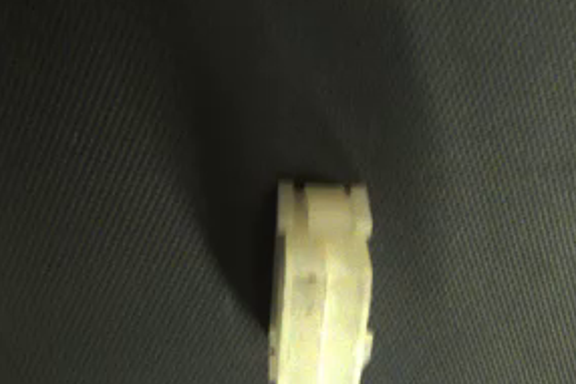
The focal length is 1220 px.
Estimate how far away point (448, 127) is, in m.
0.15
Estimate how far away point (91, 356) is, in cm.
16.6
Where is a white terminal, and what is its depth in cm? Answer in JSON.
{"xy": [321, 340], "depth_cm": 15.3}
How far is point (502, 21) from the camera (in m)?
0.14
